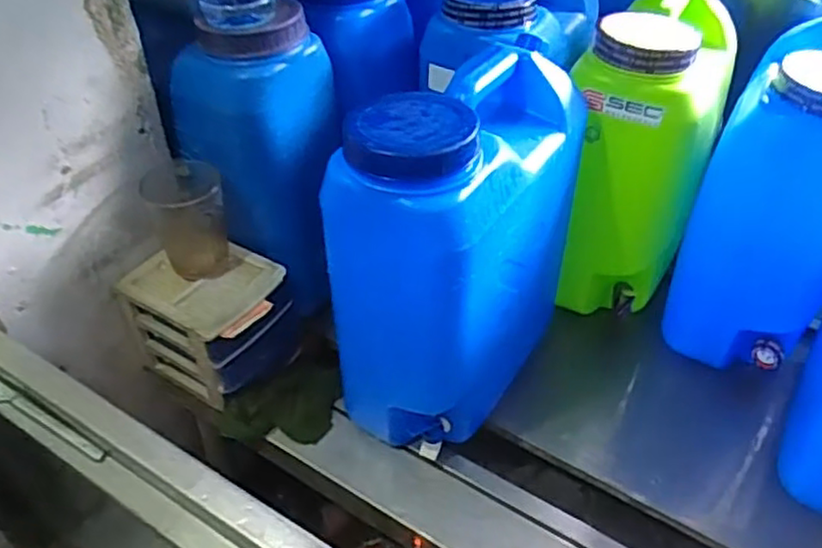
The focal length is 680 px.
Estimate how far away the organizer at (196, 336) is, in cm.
87.3
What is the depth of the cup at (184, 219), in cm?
83.6
